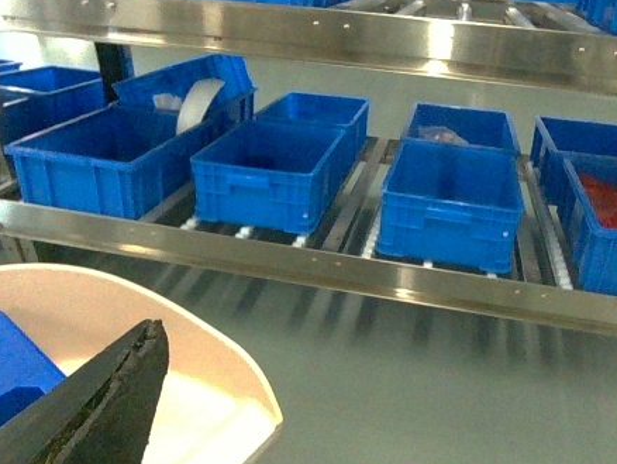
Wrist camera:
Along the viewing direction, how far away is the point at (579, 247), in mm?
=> The camera is 1336 mm from the point at (579, 247).
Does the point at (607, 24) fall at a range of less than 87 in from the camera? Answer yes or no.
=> yes
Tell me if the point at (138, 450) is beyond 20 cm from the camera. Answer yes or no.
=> no
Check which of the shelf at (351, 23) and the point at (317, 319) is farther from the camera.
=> The more distant is the point at (317, 319).
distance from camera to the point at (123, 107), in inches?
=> The depth is 70.9 in.
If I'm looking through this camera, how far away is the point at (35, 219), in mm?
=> 1445 mm from the camera.
